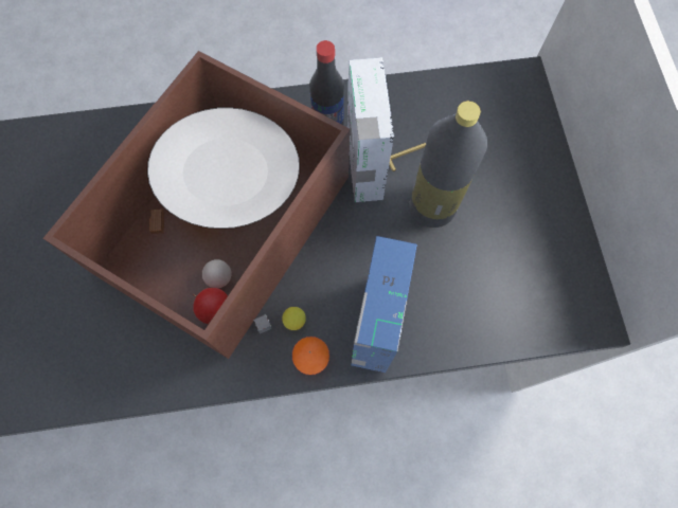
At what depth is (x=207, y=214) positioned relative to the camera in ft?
2.922

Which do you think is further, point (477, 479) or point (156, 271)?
point (477, 479)

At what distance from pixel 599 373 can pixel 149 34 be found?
74.88 inches

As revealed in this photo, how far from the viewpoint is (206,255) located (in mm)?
1019

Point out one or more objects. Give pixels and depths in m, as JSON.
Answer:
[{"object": "ball", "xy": [216, 273], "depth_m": 0.957}, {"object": "block", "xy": [157, 221], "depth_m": 1.024}, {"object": "bottle", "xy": [327, 84], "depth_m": 0.947}]

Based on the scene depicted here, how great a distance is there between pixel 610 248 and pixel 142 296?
78.4 cm

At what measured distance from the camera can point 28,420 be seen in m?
0.927

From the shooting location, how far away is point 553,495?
5.098 ft

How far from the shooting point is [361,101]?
867 millimetres

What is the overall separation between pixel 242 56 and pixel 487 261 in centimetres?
139.5

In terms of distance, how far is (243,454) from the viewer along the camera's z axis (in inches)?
62.60

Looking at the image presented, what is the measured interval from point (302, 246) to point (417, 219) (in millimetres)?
216

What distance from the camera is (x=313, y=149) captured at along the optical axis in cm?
103.1

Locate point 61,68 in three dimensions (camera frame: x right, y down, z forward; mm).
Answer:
(-989, -664, 2022)

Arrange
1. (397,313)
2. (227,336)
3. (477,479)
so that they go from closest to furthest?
1. (397,313)
2. (227,336)
3. (477,479)

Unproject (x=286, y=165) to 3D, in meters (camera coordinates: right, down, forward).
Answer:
(-0.088, -0.148, 0.945)

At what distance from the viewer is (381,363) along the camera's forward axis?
0.870 metres

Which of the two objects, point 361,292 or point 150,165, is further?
point 361,292
